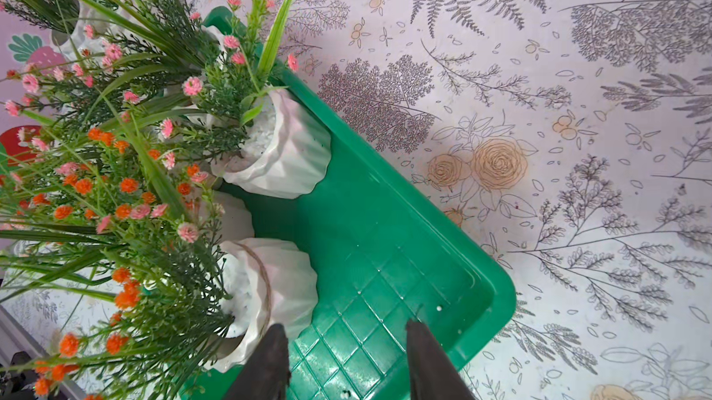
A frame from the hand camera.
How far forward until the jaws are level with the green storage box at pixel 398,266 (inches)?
Approx. 5.2 in.
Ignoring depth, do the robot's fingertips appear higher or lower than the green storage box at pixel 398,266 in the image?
The robot's fingertips are lower in the image.
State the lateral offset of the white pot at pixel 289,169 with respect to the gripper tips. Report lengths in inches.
Roughly 1.9 in to the left.
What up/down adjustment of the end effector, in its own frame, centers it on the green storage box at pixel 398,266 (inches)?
You'd move 3.6 in down.
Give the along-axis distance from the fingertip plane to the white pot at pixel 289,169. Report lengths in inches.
Around 6.3 in forward.
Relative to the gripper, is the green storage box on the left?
No.
